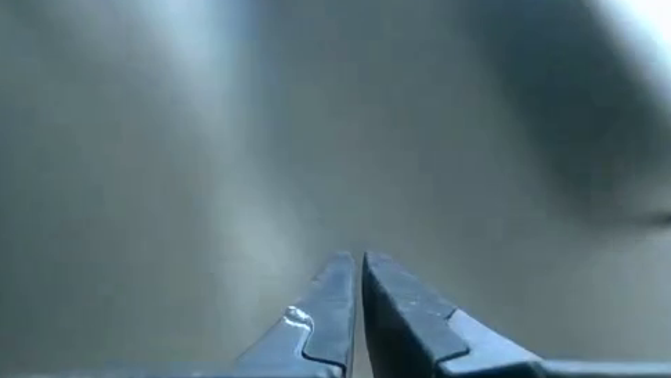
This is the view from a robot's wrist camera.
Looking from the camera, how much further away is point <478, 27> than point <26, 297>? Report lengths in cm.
5.1 cm.
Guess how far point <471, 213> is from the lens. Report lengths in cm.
33.1 cm.
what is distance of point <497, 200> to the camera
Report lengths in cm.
33.4 cm.
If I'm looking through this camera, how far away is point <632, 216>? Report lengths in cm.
33.1 cm.
